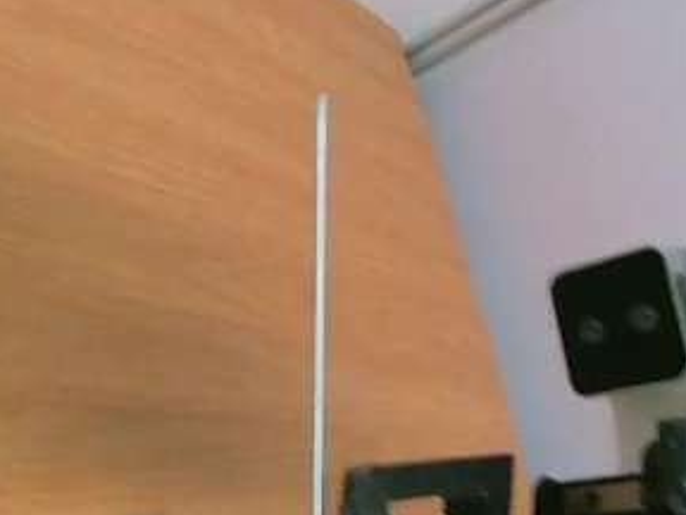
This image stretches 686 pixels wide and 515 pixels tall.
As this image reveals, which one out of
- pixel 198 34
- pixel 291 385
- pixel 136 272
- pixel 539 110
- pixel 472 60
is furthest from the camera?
pixel 472 60

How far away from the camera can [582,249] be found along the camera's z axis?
0.878 meters

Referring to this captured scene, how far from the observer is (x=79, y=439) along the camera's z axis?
0.426 meters

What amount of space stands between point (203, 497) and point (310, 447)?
0.353 feet

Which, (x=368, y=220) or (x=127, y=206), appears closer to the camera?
(x=127, y=206)

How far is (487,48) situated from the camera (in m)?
0.992

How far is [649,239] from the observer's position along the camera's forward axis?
0.846 meters

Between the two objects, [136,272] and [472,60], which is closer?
[136,272]

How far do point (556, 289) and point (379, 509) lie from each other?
0.329ft

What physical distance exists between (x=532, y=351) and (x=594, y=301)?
60.3cm

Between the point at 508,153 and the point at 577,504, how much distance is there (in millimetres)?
693

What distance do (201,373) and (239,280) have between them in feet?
0.274

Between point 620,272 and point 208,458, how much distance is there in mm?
276

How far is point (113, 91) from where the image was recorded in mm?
558

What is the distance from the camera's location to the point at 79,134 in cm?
51.6

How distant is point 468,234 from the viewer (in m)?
0.950

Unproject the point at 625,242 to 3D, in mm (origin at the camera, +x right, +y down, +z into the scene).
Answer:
(256, -13, 856)

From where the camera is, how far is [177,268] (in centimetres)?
53.6

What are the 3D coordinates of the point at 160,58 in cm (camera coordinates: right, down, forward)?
(-12.0, -13.0, 61.4)

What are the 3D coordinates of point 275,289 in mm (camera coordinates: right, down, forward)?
(-45, 21, 608)

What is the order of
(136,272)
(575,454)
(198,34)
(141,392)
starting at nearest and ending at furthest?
1. (141,392)
2. (136,272)
3. (198,34)
4. (575,454)

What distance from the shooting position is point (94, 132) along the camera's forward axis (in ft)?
1.729

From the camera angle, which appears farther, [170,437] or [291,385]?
[291,385]
